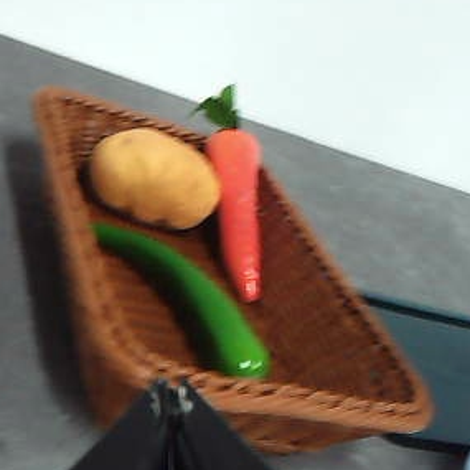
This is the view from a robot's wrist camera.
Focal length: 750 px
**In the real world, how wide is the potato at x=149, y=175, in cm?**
6.1 cm

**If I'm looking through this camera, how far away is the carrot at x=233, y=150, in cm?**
Roughly 54.1 cm from the viewpoint.

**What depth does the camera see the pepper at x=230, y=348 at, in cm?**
Depth: 39.4 cm.

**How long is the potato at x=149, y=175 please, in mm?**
90 mm.

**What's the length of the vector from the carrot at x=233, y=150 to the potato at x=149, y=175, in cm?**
My estimate is 8.3 cm.

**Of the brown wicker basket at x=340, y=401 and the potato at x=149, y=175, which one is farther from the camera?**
I think the potato.

